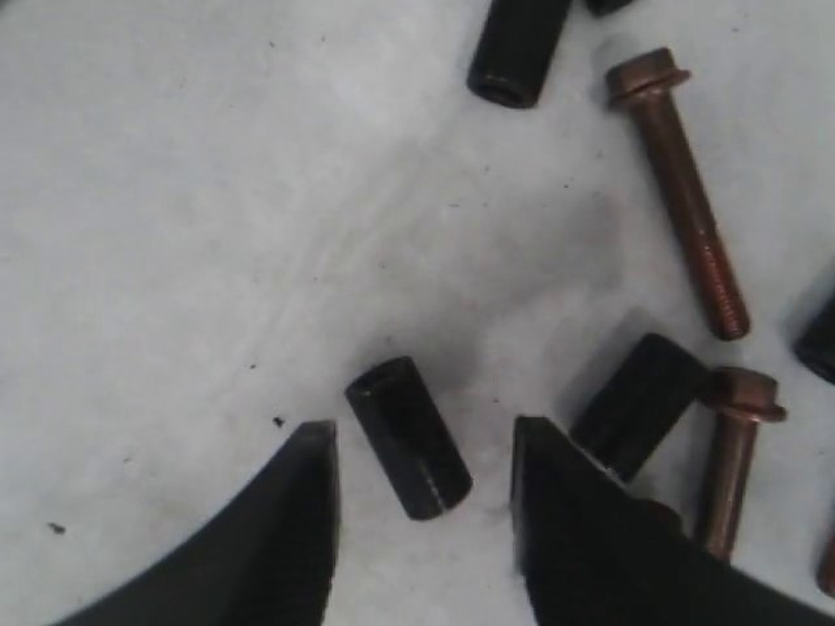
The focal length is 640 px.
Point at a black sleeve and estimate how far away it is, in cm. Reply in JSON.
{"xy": [409, 438], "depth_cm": 13.4}
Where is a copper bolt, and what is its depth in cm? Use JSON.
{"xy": [681, 209], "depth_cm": 14.6}
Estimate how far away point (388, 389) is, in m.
0.134
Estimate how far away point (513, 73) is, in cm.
12.9
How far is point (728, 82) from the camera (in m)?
0.157
